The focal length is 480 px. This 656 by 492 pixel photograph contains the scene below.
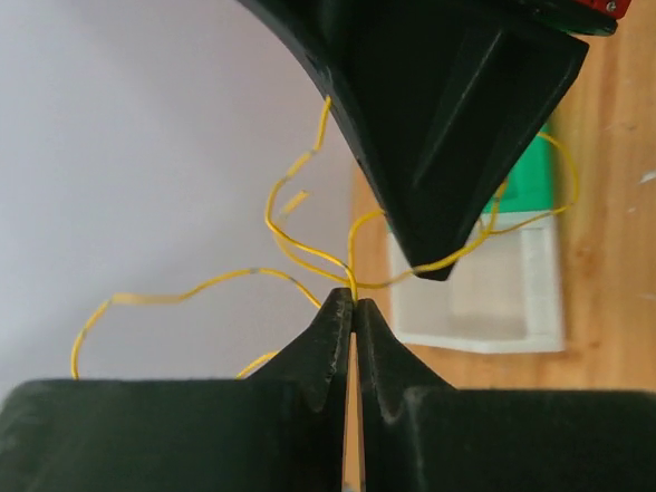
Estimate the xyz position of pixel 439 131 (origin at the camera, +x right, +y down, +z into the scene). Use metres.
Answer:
(0.031, -0.032, 0.132)

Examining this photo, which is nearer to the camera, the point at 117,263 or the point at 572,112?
the point at 572,112

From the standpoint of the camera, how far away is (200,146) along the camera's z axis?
0.681m

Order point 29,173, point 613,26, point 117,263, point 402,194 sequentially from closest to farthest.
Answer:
point 613,26, point 402,194, point 29,173, point 117,263

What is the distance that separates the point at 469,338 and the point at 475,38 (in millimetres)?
355

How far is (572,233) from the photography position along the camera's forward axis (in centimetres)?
41.6

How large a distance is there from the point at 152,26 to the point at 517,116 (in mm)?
635

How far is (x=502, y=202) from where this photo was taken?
41.6 cm

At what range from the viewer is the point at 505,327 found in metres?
0.481

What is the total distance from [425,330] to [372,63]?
42.9cm

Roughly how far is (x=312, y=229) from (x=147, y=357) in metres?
0.301

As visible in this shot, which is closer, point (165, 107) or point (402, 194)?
point (402, 194)

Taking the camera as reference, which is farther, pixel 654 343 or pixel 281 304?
pixel 281 304

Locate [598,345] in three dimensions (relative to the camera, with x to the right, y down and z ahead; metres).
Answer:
(0.228, 0.084, 0.391)

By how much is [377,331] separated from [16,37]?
65.8 cm

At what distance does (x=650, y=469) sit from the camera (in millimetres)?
30

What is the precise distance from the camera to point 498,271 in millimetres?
493

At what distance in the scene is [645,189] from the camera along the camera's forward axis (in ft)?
1.175

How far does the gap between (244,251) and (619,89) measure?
51.7 centimetres

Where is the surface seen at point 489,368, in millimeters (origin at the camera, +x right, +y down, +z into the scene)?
(173, 131, 505)

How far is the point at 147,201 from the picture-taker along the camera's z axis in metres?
0.659

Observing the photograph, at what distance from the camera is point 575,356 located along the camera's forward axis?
412mm

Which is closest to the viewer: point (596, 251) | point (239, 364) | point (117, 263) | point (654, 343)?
point (654, 343)
